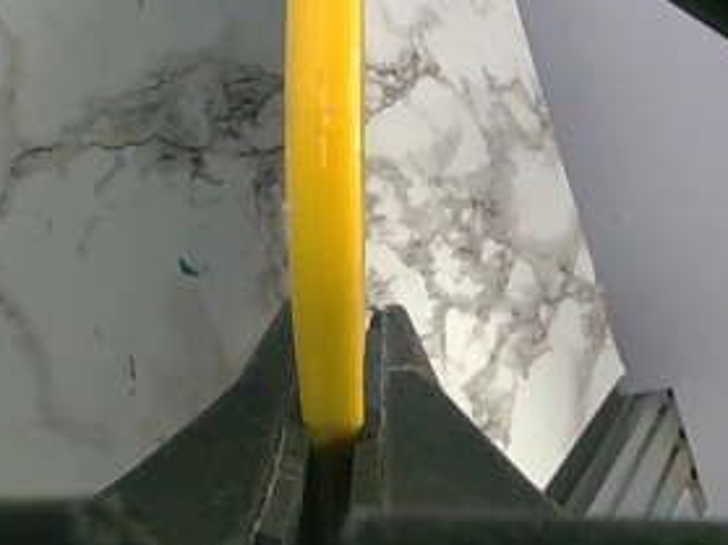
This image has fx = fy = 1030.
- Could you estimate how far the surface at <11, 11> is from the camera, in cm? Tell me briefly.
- In camera coordinates, the surface at <11, 11> has a depth of 25.3 centimetres.
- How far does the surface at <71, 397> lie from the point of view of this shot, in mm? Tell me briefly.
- The z-distance from the camera to the surface at <71, 397> is 246 millimetres.
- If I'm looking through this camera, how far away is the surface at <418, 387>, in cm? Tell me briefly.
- Seen from the camera, the surface at <418, 387> lies at a depth of 10.8 centimetres.
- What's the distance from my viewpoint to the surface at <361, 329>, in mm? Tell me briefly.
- The distance from the camera to the surface at <361, 329> is 94 millimetres.
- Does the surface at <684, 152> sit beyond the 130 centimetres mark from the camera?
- No
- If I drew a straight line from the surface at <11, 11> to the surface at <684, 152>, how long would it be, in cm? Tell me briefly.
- The estimated distance from the surface at <684, 152> to the surface at <11, 11> is 48.7 centimetres.
